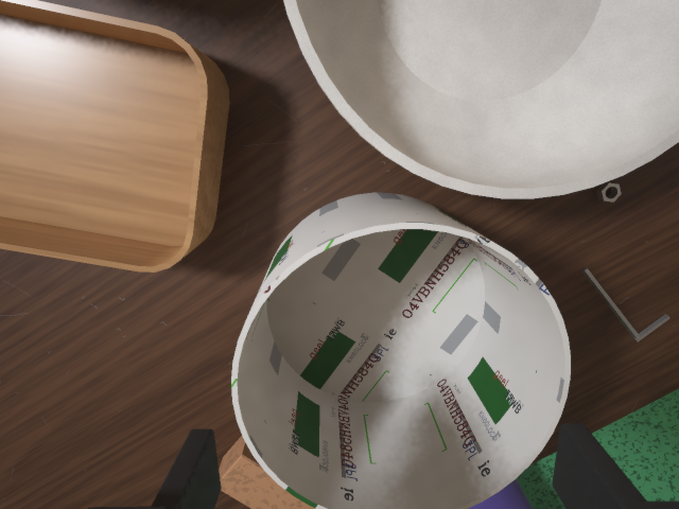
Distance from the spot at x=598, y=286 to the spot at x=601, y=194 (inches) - 2.1 in
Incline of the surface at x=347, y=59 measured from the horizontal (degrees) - 45 deg
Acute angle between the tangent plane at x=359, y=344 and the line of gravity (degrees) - 90 deg
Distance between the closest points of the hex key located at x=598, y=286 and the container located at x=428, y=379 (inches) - 2.1 in
